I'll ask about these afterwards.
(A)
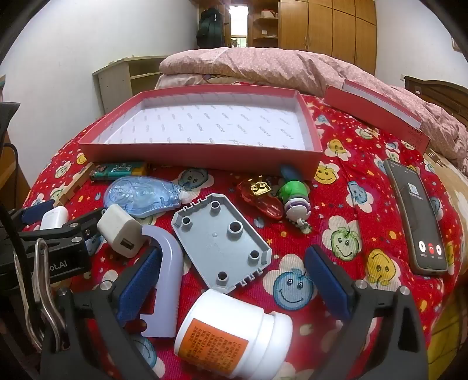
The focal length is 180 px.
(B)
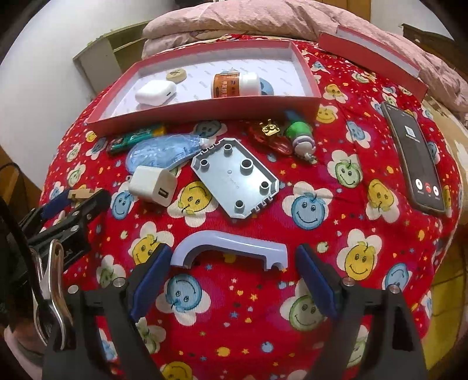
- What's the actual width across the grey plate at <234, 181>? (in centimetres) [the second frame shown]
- 4.5 centimeters
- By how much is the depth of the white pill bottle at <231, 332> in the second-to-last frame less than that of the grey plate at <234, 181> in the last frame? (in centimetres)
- 8.3 centimeters
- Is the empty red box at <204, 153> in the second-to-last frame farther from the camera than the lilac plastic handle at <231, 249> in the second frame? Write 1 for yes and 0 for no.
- 1
